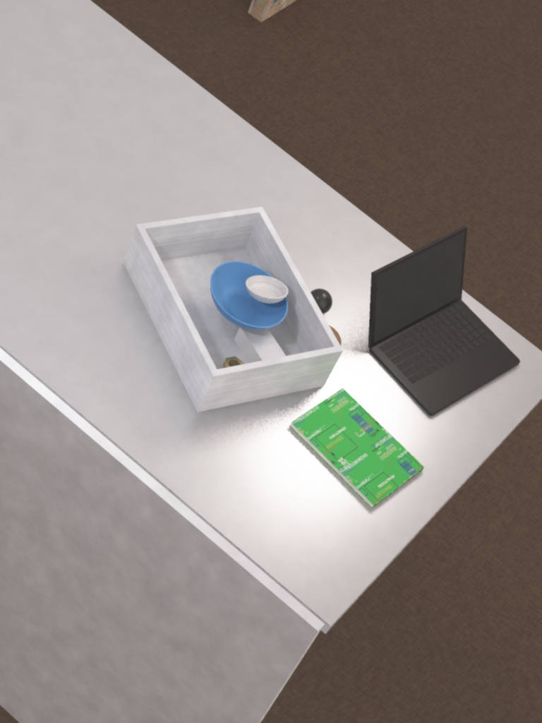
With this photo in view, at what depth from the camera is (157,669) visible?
314.0 cm

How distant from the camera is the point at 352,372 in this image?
3.446m

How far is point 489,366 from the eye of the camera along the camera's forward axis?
11.680 feet

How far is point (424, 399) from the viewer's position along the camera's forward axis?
3444 mm

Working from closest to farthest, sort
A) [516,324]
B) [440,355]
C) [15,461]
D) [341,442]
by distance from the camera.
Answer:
[15,461] → [341,442] → [440,355] → [516,324]

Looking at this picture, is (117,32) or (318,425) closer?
(318,425)

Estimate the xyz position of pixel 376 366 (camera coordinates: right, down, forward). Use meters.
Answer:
(0.225, 0.011, 3.477)

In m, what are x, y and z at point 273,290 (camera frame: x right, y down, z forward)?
(0.005, -0.149, 3.411)

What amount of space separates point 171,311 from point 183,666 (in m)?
0.707

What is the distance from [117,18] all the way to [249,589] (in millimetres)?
2837

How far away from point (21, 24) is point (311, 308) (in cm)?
105.3

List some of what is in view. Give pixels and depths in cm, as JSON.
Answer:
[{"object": "bowl", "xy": [240, 299], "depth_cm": 340.6}, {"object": "laptop", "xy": [432, 327], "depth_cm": 358.2}]

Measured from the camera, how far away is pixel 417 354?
3516 mm

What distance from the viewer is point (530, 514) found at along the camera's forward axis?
4425 mm

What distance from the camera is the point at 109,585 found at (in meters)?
3.089

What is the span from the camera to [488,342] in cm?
360.6

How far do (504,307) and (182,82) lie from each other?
147.1 centimetres
